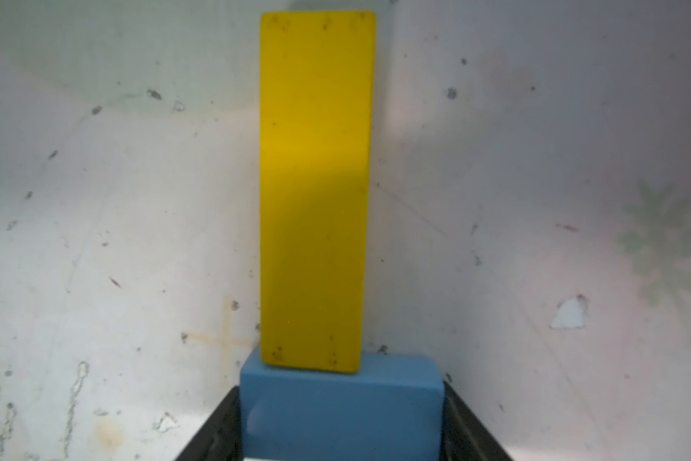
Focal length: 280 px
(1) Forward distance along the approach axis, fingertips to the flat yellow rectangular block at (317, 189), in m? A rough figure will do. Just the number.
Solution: 0.01
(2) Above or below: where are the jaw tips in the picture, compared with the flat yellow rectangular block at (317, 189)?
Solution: Below.
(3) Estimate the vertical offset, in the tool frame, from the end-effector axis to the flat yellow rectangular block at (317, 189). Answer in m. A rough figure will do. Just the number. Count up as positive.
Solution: 0.06
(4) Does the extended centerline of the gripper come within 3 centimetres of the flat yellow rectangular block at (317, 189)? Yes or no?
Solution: No.
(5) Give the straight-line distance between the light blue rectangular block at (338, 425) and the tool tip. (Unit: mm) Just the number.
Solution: 15
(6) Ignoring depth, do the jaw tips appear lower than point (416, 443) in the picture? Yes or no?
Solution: No.
